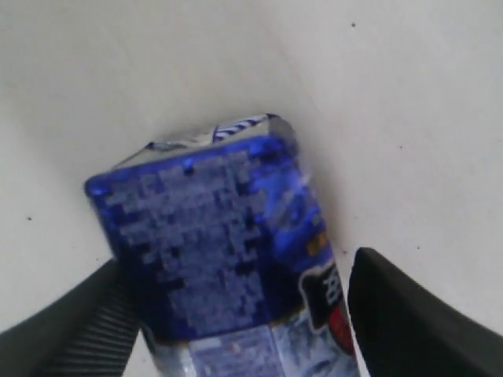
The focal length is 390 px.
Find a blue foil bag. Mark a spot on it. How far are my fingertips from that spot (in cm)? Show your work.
Where the fingertips would meet: pixel (248, 275), depth ≈ 12.0 cm
Blue foil bag: pixel (210, 214), depth ≈ 7.6 cm
Ahead = object depth − fingertip depth = 7.6 − 12.0 = -4.4 cm
Right of the fingertips ≈ -0.7 cm
Down from the fingertips ≈ -2.4 cm
Straight-line distance = √(ahead² + right² + down²) = √((-4.4)² + (-0.7)² + (-2.4)²) = 5.1 cm
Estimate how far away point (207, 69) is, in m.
0.115
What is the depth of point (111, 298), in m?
0.093
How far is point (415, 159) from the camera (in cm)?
12.1
